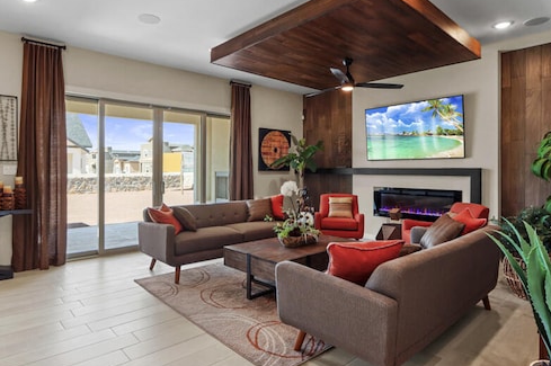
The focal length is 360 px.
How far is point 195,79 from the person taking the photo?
6138 millimetres

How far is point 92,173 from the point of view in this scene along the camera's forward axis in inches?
205

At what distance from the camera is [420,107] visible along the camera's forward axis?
5623 mm

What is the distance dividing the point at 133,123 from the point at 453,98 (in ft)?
16.0

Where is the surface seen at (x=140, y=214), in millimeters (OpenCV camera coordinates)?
(-2145, 491, 5658)

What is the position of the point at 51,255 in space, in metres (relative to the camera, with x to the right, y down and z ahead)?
(-2.95, 0.94, 4.69)

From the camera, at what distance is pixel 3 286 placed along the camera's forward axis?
12.8ft

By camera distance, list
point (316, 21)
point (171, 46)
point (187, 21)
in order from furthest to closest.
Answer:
point (171, 46), point (187, 21), point (316, 21)

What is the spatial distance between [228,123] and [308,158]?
1.73 metres

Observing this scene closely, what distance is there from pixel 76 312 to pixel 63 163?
7.63 ft

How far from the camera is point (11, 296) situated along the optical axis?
359 cm

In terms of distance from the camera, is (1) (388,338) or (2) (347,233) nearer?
(1) (388,338)

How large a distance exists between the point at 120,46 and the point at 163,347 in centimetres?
404

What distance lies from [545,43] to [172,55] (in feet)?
16.6

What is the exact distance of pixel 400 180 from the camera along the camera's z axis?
5968 millimetres

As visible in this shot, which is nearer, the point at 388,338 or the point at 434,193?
the point at 388,338

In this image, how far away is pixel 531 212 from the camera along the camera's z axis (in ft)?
12.3

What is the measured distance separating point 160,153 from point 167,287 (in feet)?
8.72

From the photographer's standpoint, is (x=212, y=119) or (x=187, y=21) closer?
(x=187, y=21)

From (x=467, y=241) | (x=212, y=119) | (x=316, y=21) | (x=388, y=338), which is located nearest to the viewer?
(x=388, y=338)

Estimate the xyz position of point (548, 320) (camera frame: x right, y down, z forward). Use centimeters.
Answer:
(128, 64, 173)

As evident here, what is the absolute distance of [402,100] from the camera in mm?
5911

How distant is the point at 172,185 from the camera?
6.00 metres
